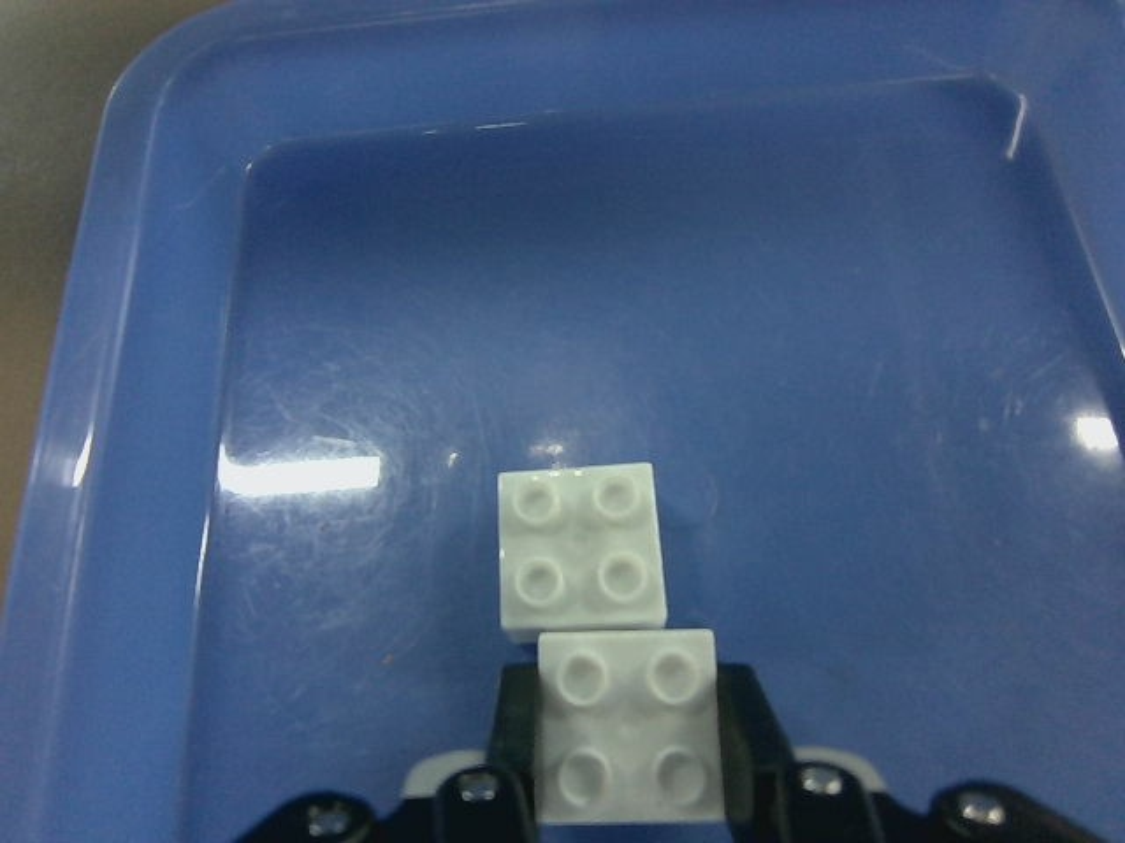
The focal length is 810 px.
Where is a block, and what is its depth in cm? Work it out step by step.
Location: (626, 750)
Opposite edges: (540, 727), (716, 727)
Apparent span = 716 - 540 = 176 px
True span ≈ 3.1 cm
Distance from the camera = focal length * true span / apparent span = 810 * 3.1 / 176 = 14.3 cm
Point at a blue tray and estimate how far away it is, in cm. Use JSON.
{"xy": [791, 253], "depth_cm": 20.9}
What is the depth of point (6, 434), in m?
0.203
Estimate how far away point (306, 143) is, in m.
0.233
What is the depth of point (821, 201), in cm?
21.5
